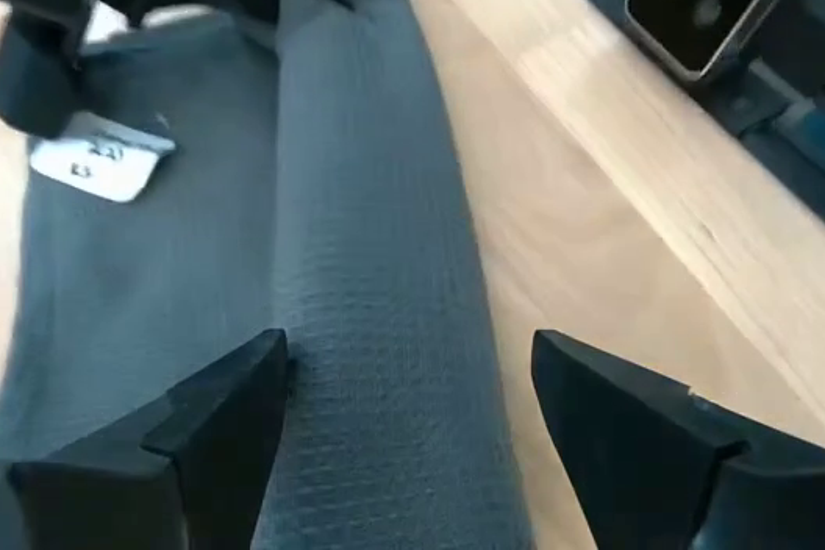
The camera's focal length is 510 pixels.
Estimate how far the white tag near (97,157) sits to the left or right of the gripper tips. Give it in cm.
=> left 11.6 centimetres
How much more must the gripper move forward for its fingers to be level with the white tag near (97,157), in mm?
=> approximately 103 millimetres
